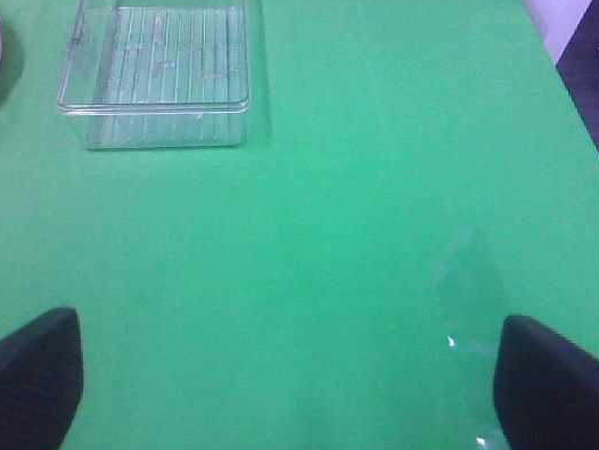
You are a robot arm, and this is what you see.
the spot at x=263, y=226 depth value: 39.4 cm
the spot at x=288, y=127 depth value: 44.6 cm
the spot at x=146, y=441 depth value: 31.4 cm
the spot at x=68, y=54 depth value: 41.6 cm
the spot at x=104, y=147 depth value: 42.0 cm
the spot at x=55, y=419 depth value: 10.7 cm
